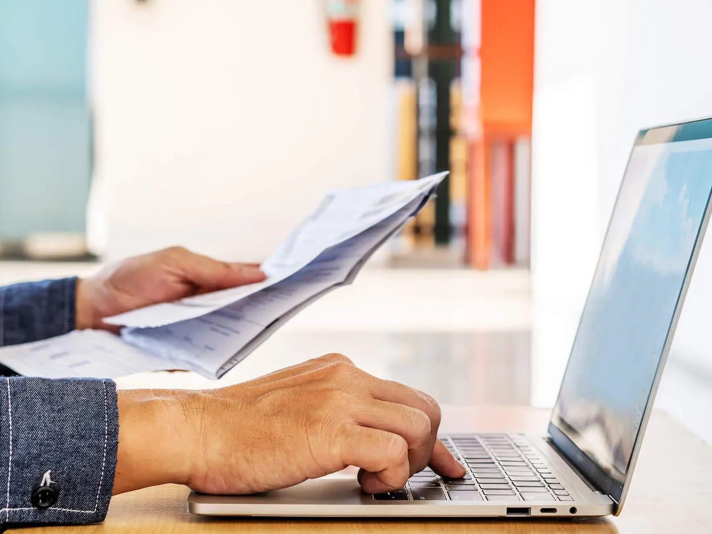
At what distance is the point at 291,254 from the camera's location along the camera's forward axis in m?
0.71

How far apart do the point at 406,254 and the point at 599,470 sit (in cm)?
466

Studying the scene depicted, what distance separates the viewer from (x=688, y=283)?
1.19 feet

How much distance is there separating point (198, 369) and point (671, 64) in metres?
0.64

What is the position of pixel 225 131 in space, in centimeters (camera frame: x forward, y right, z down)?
(415, -65, -67)

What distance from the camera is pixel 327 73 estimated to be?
412 cm

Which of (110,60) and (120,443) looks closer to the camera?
(120,443)

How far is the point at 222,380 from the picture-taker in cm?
102

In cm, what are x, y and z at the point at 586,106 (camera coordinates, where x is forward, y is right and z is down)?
(188, 52, -36)

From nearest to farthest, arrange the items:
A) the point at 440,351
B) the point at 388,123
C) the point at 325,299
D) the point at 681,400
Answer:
1. the point at 681,400
2. the point at 440,351
3. the point at 325,299
4. the point at 388,123

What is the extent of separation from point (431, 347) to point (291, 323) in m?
0.48

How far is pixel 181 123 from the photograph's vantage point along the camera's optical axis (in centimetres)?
413

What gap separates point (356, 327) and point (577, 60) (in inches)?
35.1

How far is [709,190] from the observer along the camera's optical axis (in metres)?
0.37

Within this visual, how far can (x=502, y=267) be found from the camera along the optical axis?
4224mm

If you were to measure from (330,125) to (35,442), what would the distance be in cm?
385

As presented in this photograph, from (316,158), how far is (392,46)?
2.29ft

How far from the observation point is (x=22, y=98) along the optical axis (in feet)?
13.7

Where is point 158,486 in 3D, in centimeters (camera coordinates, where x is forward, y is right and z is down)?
(43, -10, 11)

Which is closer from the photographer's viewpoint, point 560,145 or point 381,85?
point 560,145

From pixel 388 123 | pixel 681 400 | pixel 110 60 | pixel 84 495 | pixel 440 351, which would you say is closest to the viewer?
pixel 84 495

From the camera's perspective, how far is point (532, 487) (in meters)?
0.40
